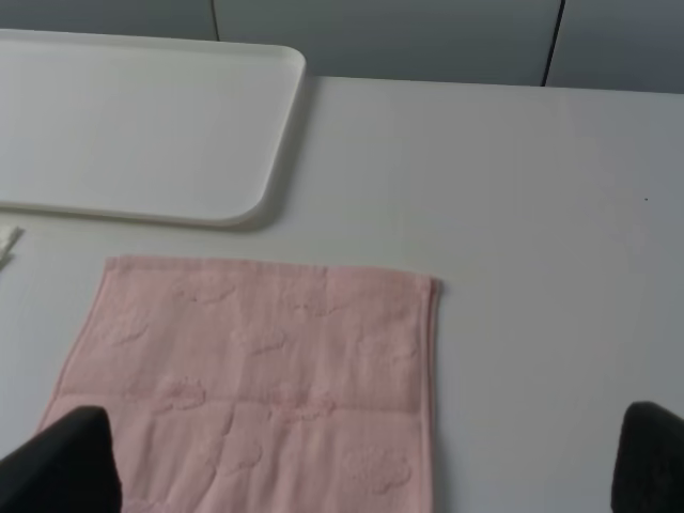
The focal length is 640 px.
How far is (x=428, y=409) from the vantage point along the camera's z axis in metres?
0.394

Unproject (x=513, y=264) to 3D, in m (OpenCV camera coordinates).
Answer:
(0.126, 0.002, 0.471)

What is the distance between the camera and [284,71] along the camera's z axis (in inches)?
24.87

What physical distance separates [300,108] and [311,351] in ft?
0.864

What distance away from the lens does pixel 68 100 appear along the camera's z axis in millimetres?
603

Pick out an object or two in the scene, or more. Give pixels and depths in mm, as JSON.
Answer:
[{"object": "pink towel", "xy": [258, 386], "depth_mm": 405}, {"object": "tray", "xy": [140, 128], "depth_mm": 577}]

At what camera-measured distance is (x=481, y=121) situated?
1.899 feet

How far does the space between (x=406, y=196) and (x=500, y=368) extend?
16.7cm

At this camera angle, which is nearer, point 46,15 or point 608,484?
point 608,484

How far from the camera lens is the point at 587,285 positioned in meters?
0.458

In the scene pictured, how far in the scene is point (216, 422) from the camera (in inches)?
15.35

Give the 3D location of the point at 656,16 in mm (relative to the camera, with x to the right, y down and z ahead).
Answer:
(301, -234, 619)

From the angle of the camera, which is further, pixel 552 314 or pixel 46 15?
pixel 46 15

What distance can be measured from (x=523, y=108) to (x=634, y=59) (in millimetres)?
157

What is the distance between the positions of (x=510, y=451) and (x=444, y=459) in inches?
1.55

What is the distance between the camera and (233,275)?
0.467 meters

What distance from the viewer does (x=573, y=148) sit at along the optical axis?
554 mm
